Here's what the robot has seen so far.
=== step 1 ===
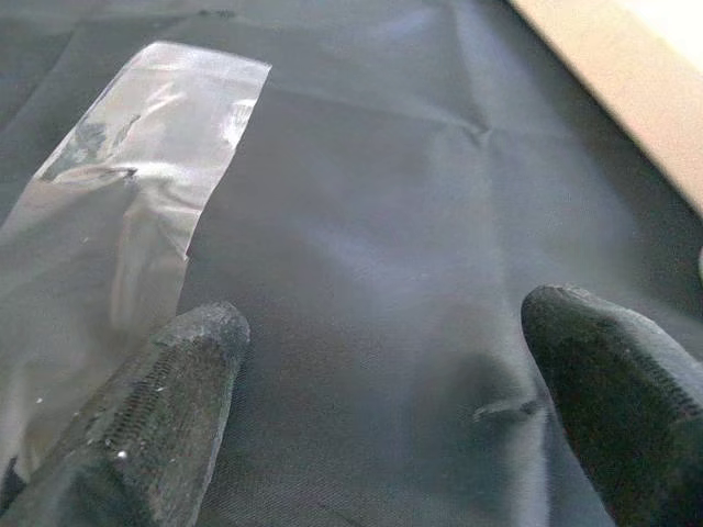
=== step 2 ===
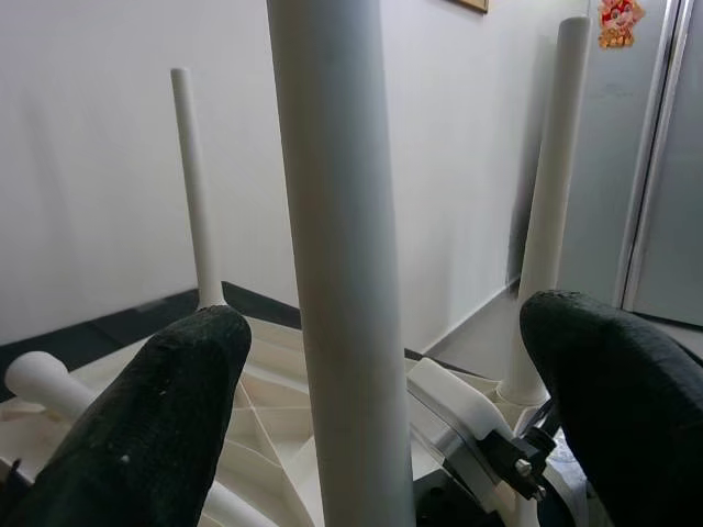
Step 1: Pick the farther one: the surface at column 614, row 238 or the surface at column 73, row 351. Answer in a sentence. In terms of distance to the camera, between the surface at column 614, row 238 and the surface at column 73, row 351 the larger belongs to the surface at column 614, row 238.
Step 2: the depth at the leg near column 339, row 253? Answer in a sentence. The range from the camera to the leg near column 339, row 253 is 91 mm.
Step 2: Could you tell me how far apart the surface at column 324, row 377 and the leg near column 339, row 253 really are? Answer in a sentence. The estimated distance from the leg near column 339, row 253 to the surface at column 324, row 377 is 28 mm.
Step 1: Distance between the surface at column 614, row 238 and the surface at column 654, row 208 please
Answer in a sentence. The surface at column 654, row 208 lies at a distance from the surface at column 614, row 238 of about 23 mm.
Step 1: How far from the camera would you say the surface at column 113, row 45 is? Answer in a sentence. The depth at the surface at column 113, row 45 is 164 mm.
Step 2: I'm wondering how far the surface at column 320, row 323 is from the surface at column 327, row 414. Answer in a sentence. In the real scene, the surface at column 327, row 414 and the surface at column 320, row 323 are separated by 20 mm, point to point.
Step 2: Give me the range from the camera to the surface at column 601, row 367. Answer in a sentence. The camera is separated from the surface at column 601, row 367 by 74 mm.
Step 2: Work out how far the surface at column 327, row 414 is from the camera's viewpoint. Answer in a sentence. The surface at column 327, row 414 sits 98 mm from the camera.
